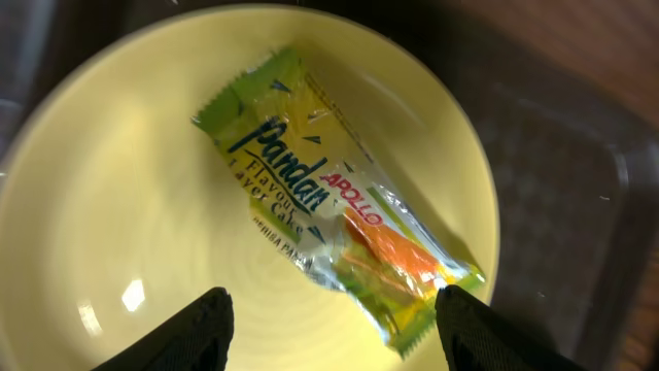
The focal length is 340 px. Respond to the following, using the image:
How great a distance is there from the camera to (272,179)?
128 millimetres

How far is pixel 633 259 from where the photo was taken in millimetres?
206

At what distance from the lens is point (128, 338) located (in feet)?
0.424

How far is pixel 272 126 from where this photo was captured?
0.124 m

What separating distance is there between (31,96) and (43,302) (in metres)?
0.068

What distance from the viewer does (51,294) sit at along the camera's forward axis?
0.113 meters

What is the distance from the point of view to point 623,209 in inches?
7.81

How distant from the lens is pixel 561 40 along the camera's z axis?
0.571ft

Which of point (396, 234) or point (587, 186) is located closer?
point (396, 234)

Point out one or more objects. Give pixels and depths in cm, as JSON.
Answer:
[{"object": "round yellow plate", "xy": [123, 206], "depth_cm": 12.4}, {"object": "green-and-orange wrapper", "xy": [330, 223], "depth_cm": 13.5}]

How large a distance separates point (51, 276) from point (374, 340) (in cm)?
13.2

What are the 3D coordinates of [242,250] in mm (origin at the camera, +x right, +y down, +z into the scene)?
(-37, 27, 140)

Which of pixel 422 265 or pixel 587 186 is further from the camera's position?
pixel 587 186

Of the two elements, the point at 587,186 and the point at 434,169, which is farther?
the point at 587,186

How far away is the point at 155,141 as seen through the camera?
0.122 m

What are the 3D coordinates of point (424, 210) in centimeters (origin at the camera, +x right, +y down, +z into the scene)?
(4.0, 1.1, 14.5)

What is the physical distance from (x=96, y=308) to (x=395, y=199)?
0.396 ft

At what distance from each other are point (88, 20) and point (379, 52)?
101mm
